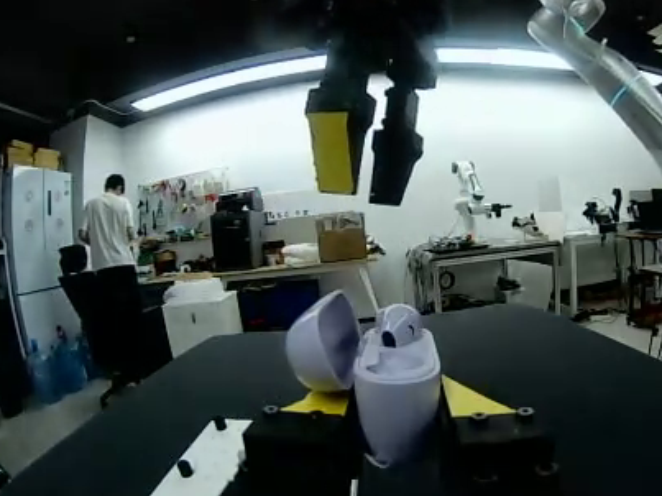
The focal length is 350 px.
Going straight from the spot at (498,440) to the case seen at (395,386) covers 3.3 cm.
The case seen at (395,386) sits 8.9 cm from the camera.
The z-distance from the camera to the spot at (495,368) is 36.9 cm.
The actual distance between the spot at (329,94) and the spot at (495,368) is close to 37.0 cm.
